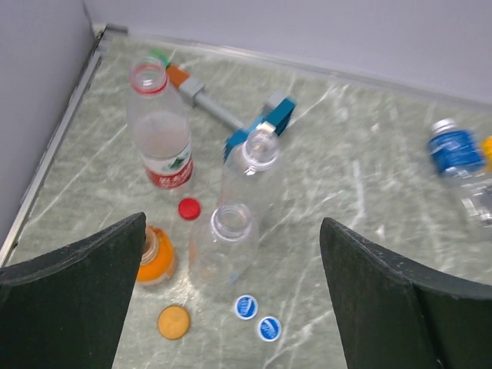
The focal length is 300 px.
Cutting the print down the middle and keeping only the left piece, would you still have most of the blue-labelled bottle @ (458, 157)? no
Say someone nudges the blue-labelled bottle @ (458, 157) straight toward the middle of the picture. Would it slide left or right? left
